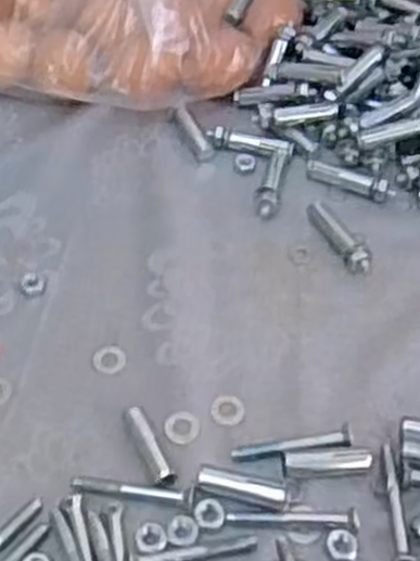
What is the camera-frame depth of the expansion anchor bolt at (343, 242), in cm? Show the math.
Opposite edges: (312, 202), (368, 271)
True size parallel to the image plane ≈ 5.0 cm
Apparent size = sqrt((368 - 312)^2 + (271 - 202)^2) = 89 px
Focal length ≈ 870 px
Depth = focal length * true size / apparent size = 870 * 5.0 / 89 = 48.9 cm
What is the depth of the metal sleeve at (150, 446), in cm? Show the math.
Opposite edges: (129, 407), (168, 485)
True size parallel to the image plane ≈ 4.0 cm
Apparent size = sqrt((168 - 129)^2 + (485 - 407)^2) = 87 px
Depth = focal length * true size / apparent size = 870 * 4.0 / 87 = 40.0 cm
